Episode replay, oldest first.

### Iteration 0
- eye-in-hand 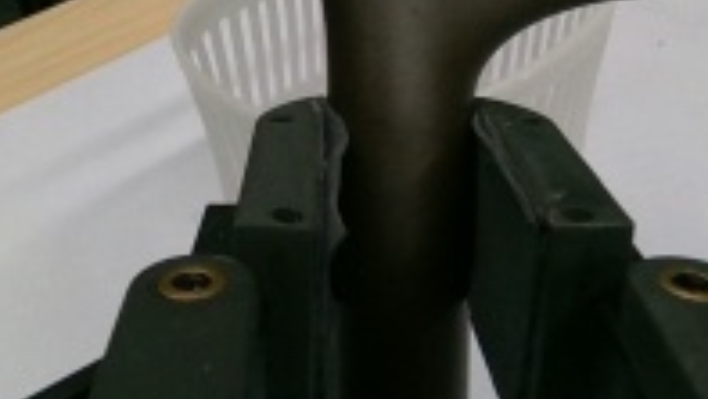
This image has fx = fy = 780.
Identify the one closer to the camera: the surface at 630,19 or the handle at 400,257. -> The handle at 400,257 is closer.

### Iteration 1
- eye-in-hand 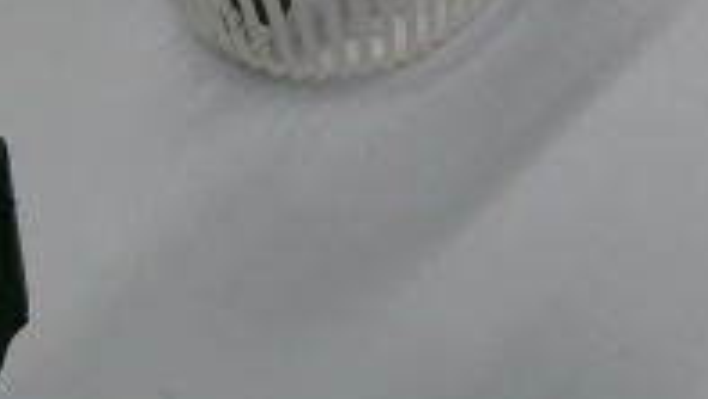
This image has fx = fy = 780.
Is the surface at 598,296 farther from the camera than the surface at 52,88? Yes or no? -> no
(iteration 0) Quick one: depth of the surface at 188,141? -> It's roughly 317 mm from the lens.
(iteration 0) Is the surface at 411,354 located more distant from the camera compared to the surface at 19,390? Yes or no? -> no
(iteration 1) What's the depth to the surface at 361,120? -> Depth: 228 mm.
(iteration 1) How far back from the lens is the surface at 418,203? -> It's roughly 214 mm from the lens.
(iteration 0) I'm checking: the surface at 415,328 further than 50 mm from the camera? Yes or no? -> yes
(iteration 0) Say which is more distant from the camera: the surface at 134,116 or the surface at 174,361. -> My answer is the surface at 134,116.
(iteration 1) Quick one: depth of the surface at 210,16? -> About 222 mm from the camera.
